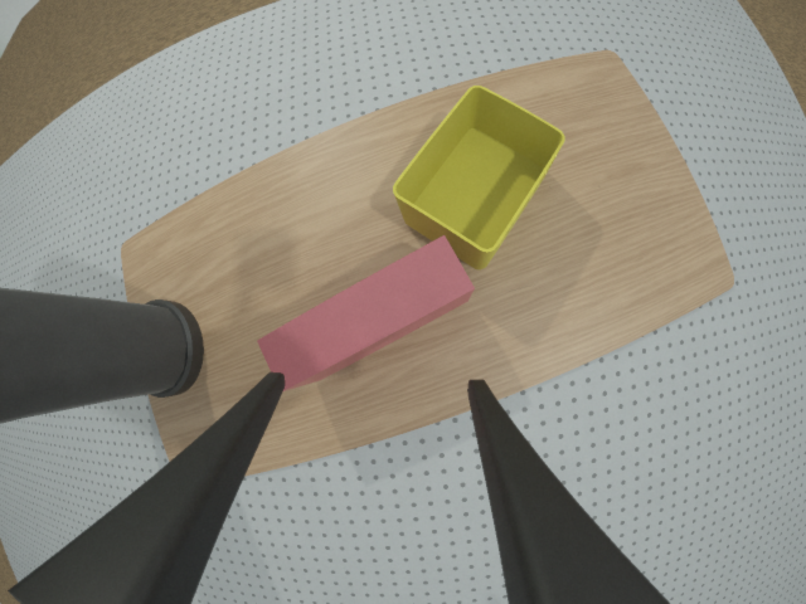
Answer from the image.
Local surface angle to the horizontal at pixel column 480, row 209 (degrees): 0 degrees
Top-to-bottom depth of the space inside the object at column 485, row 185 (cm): 5.8 centimeters
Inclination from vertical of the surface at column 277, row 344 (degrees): 90 degrees
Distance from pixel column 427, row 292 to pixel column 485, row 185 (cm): 12.6 centimeters
